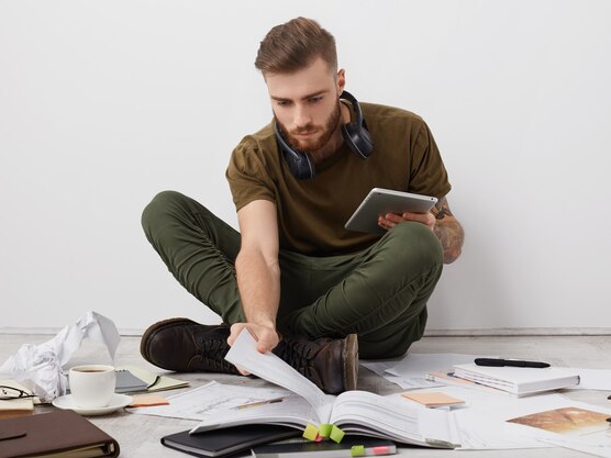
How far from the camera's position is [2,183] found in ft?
10.3

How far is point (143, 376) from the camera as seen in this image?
211cm

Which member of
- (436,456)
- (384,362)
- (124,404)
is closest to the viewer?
(436,456)

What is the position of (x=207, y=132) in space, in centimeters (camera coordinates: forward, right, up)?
(302, -35, 34)

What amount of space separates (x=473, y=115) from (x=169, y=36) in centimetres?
109

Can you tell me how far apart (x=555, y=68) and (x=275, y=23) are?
958 millimetres

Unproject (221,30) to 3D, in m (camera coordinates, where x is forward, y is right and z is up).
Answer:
(2.98, -0.29, 0.69)

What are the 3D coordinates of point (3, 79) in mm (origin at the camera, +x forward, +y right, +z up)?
(3109, -1096, 543)

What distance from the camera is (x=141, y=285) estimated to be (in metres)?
3.07

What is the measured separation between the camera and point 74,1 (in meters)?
3.05

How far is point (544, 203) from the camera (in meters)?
2.92

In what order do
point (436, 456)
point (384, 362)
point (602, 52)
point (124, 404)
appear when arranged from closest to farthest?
point (436, 456)
point (124, 404)
point (384, 362)
point (602, 52)

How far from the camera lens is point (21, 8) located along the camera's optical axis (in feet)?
10.1

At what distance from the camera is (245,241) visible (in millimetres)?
2171

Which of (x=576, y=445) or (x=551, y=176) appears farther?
(x=551, y=176)

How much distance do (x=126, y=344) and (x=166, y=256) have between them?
0.74 m

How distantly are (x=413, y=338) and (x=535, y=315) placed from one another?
72 centimetres

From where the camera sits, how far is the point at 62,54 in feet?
10.1

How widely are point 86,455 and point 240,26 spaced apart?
191cm

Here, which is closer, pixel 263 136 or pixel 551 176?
pixel 263 136

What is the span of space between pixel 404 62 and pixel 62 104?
4.03 ft

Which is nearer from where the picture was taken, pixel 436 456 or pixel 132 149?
pixel 436 456

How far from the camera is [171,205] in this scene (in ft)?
7.58
